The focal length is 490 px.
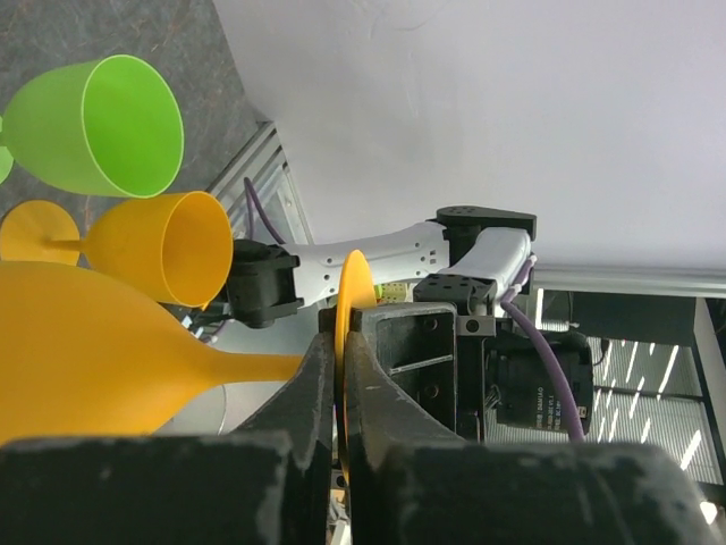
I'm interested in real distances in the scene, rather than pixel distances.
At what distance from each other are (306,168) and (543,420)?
62.6 cm

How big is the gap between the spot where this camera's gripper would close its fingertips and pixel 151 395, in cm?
6.6

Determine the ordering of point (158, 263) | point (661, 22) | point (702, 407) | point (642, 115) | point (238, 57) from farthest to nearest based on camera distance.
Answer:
point (702, 407) > point (238, 57) > point (642, 115) > point (661, 22) > point (158, 263)

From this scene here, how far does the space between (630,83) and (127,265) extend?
23.65 inches

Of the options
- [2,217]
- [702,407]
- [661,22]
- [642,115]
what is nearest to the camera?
[2,217]

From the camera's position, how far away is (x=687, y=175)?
660 millimetres

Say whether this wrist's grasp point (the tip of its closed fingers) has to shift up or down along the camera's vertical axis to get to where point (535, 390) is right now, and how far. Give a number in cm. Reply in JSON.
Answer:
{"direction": "down", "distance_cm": 4.8}

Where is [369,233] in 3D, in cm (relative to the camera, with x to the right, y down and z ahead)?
(1.0, -7.0, 87.7)

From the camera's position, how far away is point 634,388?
419.2 cm

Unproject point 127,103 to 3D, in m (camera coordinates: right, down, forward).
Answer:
(-0.155, -0.111, 0.317)

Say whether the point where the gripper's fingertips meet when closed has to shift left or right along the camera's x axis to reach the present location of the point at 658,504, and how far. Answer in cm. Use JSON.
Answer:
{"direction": "right", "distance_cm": 2.4}

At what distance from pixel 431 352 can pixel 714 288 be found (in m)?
0.72

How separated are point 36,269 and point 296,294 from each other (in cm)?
36.3

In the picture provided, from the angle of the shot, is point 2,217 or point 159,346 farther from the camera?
point 2,217

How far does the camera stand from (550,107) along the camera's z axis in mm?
645

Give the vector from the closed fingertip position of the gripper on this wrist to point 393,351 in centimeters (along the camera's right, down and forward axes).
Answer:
(1.7, 1.1, 3.9)

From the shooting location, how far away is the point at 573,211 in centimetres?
74.3

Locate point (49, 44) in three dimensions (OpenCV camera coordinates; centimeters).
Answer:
(-26.9, -19.5, 40.9)

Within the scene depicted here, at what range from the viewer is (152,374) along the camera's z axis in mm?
156

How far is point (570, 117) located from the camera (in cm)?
64.8

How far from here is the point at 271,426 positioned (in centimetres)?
7.5

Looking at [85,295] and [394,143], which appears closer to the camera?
[85,295]

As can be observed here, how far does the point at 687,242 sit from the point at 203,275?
696mm

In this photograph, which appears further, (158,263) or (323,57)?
(323,57)

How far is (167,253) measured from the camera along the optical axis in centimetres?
39.2

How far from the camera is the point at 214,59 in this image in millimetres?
628

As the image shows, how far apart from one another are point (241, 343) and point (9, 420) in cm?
57.4
